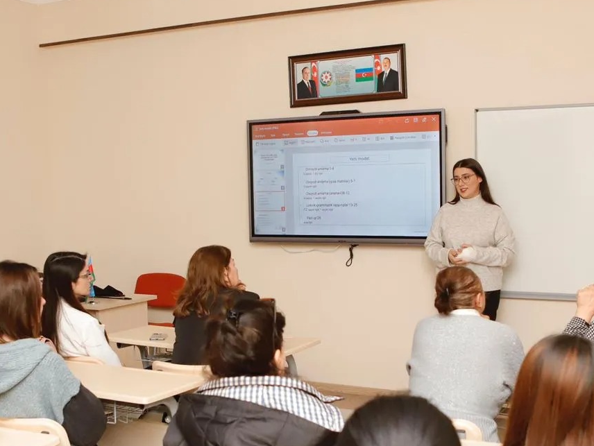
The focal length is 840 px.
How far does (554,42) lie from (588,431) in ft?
12.6

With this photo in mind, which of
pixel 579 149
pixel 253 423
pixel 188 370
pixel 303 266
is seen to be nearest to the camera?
pixel 253 423

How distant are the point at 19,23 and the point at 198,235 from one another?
7.55 ft

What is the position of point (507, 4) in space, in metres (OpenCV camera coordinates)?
(1.27, -1.32, 5.12)

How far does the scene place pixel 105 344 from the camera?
145 inches

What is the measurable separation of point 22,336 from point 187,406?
3.37 ft

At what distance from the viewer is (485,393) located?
2879 mm

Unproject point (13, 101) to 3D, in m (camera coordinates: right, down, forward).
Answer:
(-2.26, -0.97, 6.68)

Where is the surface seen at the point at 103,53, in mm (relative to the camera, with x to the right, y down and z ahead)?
(-1523, -1327, 6597)

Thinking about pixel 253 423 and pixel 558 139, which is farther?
pixel 558 139

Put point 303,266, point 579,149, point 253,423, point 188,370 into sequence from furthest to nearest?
point 303,266, point 579,149, point 188,370, point 253,423

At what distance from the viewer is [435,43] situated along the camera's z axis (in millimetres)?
5330

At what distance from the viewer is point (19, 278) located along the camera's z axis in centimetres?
281

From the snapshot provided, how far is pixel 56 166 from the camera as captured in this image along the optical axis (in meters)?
6.94

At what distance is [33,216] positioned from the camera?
6.87 metres

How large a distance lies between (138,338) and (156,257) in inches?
86.8

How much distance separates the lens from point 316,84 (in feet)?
18.7

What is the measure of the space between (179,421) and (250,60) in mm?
4243

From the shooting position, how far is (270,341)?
210 centimetres

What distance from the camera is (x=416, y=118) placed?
5353 millimetres

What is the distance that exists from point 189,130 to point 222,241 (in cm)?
87

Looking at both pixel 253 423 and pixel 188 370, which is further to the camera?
pixel 188 370

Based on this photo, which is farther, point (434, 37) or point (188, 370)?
point (434, 37)
